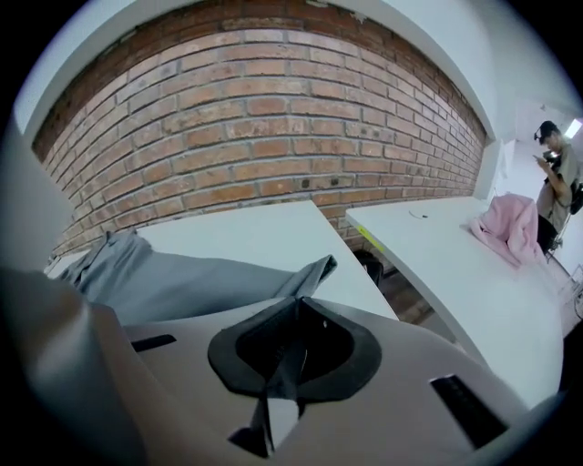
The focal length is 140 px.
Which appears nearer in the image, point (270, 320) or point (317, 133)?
point (270, 320)

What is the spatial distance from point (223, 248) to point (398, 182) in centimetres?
72.0

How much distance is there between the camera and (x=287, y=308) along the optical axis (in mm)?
92

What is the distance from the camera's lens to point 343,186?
48.3cm

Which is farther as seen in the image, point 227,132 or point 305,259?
point 227,132

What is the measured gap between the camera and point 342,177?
18.25 inches

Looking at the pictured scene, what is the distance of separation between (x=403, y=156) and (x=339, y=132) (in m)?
0.341

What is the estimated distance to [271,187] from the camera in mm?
421

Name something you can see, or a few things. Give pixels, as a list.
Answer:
- sleeve (182, 282)

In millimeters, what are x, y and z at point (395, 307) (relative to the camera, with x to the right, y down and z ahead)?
(676, 528, 779)

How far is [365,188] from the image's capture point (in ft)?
1.684

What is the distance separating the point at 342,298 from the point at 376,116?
1.915 feet

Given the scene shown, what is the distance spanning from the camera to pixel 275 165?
1.272 feet

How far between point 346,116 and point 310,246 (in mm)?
438

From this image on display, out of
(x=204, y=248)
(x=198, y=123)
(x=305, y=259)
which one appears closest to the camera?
(x=305, y=259)

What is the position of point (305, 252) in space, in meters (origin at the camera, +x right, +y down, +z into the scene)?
(0.009, 0.031, 0.205)

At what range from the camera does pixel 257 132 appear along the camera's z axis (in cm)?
32.4

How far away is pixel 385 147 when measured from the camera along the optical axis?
438 millimetres
